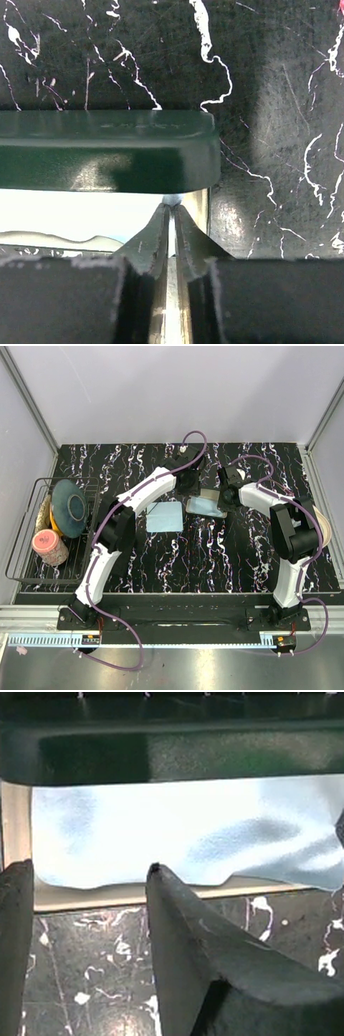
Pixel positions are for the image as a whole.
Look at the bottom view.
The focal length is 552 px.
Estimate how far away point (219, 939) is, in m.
0.090
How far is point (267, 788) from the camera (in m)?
0.215
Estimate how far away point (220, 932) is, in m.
0.094
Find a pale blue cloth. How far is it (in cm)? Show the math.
Location: (193, 833)
Edges: (34, 849), (336, 836)
Span in the image = sqrt((336 - 34)^2 + (849 - 836)^2) = 302 px
Physical span ≈ 12.4 cm
Depth = focal length * physical span / span in the image = 552 * 12.4 / 302 = 22.7 cm
